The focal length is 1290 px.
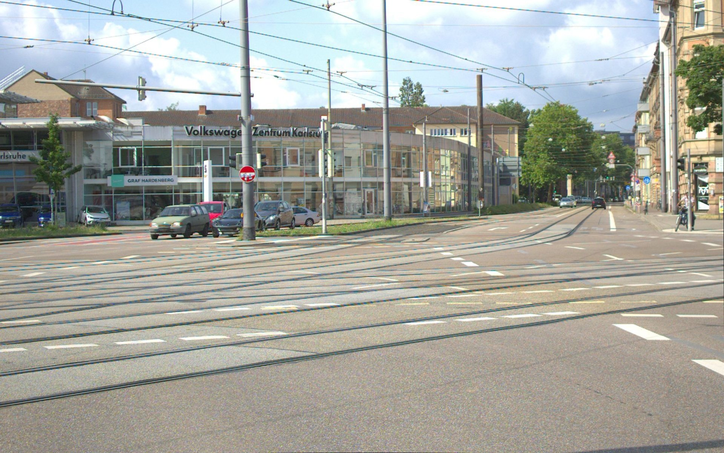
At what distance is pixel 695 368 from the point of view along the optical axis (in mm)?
12067

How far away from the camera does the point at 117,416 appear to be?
923 centimetres

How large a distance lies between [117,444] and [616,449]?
3.20 metres

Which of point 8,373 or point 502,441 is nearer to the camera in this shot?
point 502,441

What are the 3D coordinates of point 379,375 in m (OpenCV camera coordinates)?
(0.18, 1.35, 11.40)

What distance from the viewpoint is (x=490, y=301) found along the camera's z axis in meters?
19.3

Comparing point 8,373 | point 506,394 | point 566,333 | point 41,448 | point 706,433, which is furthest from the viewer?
point 566,333

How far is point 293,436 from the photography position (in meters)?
8.59

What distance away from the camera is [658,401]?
1026cm

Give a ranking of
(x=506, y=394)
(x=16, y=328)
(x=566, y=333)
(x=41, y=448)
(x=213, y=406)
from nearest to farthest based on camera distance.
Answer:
1. (x=41, y=448)
2. (x=213, y=406)
3. (x=506, y=394)
4. (x=566, y=333)
5. (x=16, y=328)

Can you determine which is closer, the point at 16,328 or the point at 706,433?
the point at 706,433

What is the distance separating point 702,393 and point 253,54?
38.5 meters

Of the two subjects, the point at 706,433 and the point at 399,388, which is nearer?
the point at 706,433

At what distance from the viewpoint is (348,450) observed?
8138mm

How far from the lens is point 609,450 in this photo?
8256 millimetres

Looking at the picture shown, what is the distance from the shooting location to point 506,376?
1141cm

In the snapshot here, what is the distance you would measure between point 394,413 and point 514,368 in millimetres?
2737

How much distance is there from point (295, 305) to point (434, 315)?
109 inches

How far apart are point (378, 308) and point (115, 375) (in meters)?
7.25

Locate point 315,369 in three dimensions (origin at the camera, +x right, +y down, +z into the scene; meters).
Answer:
(-0.40, 1.34, 11.78)

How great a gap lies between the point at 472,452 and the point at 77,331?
8.35m

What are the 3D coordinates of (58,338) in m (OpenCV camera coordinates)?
(-3.46, 1.32, 14.84)

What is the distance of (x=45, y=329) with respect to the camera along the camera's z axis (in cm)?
1558
